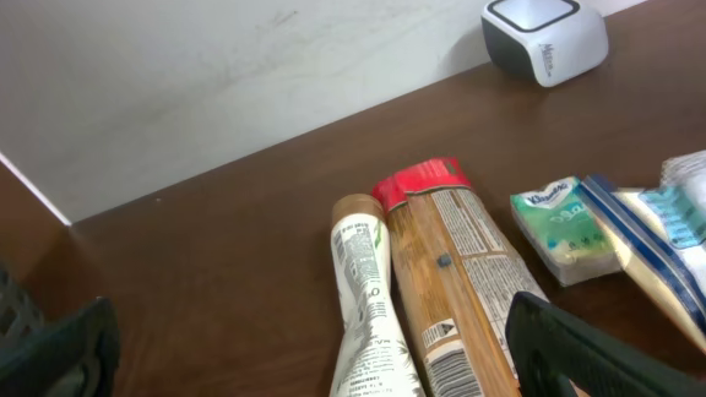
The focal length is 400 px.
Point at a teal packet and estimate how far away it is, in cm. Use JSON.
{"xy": [557, 223], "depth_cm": 26.8}
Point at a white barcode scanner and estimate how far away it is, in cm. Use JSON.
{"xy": [543, 31], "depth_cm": 44.0}
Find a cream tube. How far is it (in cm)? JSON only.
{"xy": [375, 366], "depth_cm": 22.0}
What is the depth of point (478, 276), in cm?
24.8
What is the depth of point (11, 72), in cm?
60.2
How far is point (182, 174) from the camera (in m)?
0.691
